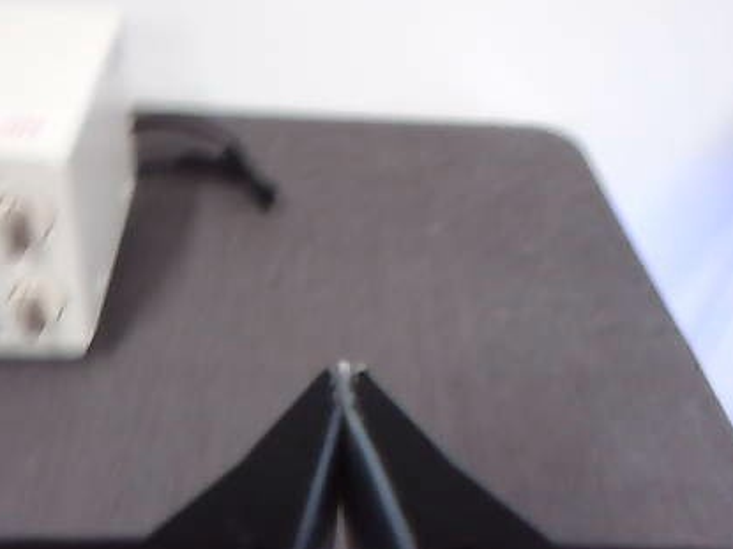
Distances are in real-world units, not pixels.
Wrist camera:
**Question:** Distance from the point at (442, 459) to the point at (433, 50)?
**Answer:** roughly 33.5 inches

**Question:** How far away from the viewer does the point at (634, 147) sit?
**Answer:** roughly 40.3 inches

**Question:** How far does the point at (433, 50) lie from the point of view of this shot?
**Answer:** roughly 35.4 inches

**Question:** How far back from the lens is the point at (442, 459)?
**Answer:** roughly 3.8 inches

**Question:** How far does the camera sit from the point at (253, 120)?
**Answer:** roughly 35.8 inches

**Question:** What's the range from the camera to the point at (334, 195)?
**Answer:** roughly 32.5 inches

